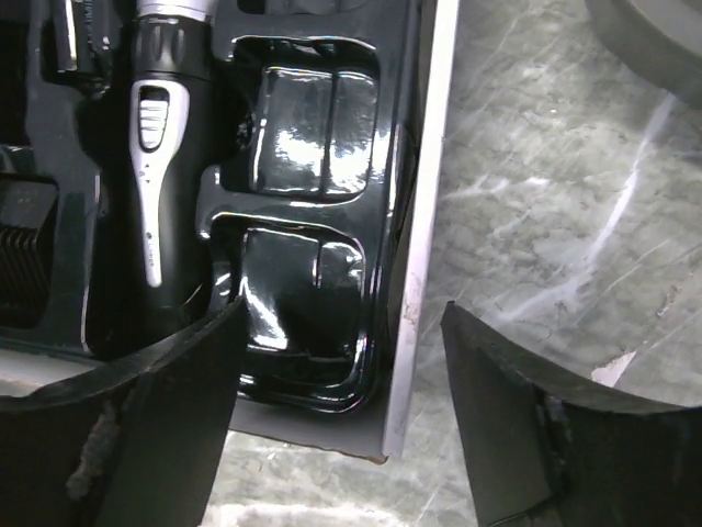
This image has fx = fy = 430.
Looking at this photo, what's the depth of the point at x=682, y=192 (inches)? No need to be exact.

7

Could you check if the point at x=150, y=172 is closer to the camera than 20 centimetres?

Yes

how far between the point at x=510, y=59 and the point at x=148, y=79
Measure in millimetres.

141

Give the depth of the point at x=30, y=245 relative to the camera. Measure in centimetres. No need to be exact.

17

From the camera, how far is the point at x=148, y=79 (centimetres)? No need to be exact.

15

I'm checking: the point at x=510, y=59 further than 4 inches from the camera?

Yes

